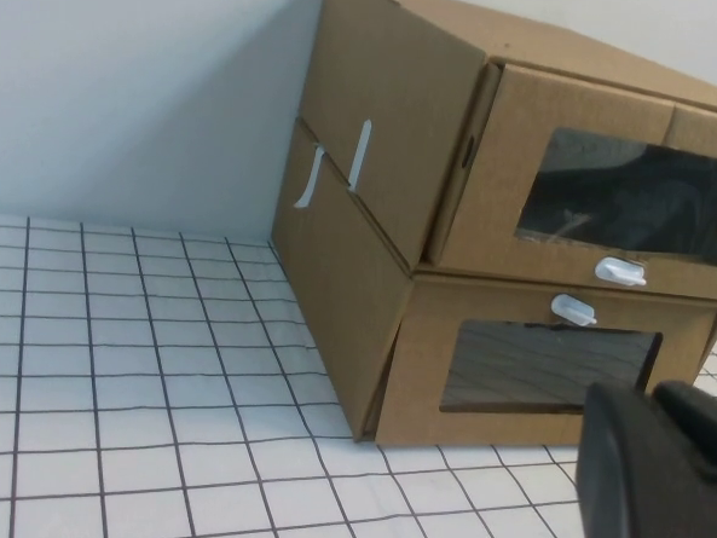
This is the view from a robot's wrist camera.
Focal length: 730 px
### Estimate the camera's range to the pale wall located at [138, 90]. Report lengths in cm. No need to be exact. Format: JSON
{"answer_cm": 68}

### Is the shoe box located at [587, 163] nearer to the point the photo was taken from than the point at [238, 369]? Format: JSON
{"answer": true}

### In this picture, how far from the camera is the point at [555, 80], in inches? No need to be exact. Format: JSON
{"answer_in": 16}

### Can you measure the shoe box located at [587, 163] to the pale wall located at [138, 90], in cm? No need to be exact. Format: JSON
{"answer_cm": 42}

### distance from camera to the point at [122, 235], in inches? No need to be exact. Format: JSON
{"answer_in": 28}

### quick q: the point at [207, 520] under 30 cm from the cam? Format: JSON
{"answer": false}

